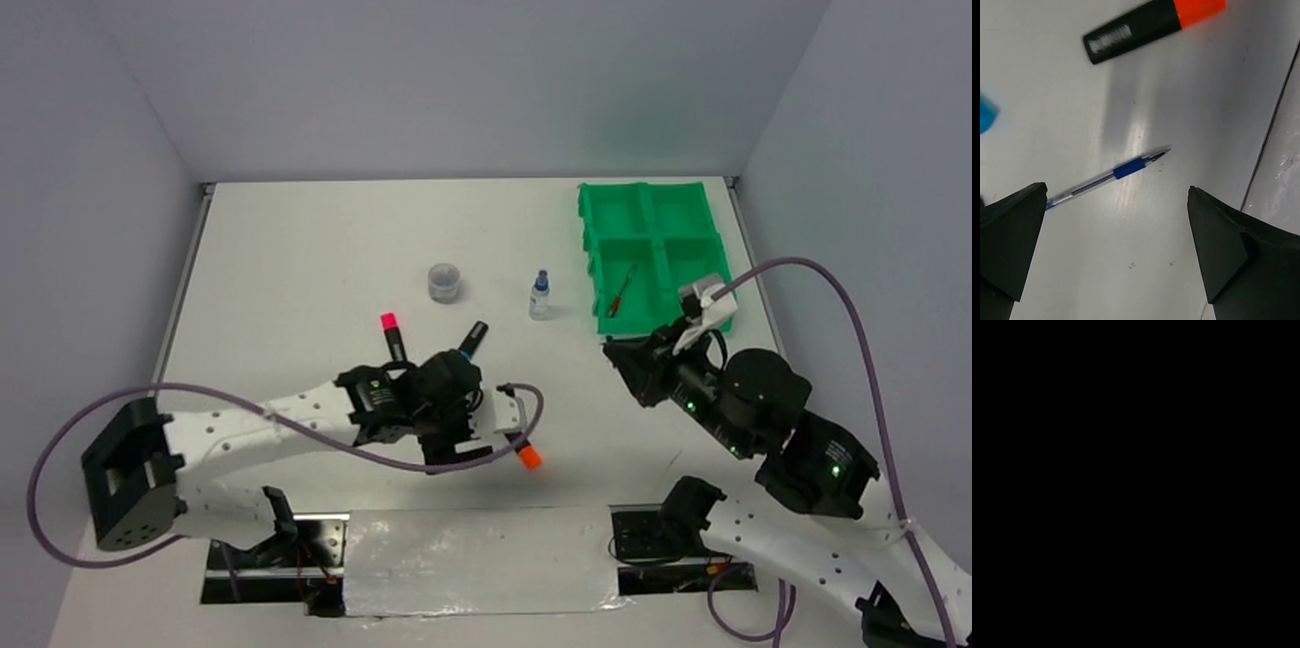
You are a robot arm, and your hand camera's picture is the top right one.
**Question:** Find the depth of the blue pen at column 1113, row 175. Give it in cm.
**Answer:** 23.6 centimeters or so.

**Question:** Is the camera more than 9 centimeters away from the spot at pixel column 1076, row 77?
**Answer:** Yes.

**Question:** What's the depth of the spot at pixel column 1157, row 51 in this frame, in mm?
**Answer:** 205 millimeters or so.

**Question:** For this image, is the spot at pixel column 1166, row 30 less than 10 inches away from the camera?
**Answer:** Yes.

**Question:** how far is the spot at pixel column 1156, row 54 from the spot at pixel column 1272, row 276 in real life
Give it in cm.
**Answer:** About 18.1 centimeters, straight-line.

